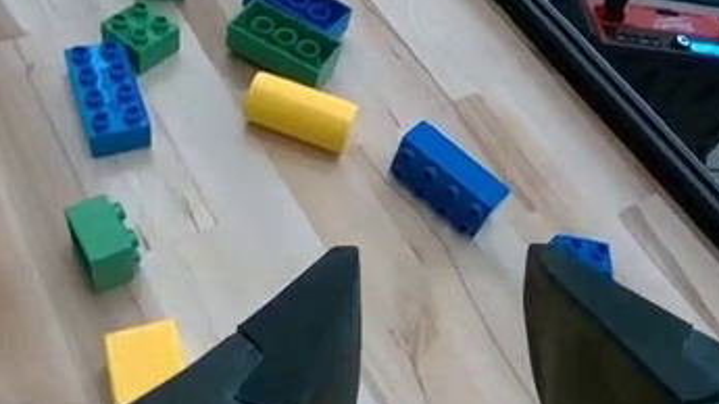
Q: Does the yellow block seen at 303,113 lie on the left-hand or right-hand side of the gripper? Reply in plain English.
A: With respect to the fingers, the yellow block seen at 303,113 is located on the left.
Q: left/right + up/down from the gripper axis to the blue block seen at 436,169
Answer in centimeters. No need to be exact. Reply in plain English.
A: The alignment correction needed for the blue block seen at 436,169 in the tool frame is 2 cm right and 8 cm down.
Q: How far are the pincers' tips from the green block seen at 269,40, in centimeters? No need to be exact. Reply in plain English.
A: The Euclidean distance from the gripper fingertips to the green block seen at 269,40 is 33 cm.
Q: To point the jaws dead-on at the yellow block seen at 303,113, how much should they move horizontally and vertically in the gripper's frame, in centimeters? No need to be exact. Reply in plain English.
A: Aligning the claw with the yellow block seen at 303,113 in the end effector's frame takes 5 cm left and 5 cm down.
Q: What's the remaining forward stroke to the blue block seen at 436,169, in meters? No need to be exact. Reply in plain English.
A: The forward offset of the blue block seen at 436,169 from the gripper's fingertips along the approach axis is 0.25 m.
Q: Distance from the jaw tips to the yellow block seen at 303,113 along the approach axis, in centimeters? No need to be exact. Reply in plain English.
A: The fingertips would draw even with the yellow block seen at 303,113 after a forward move of 27 cm.
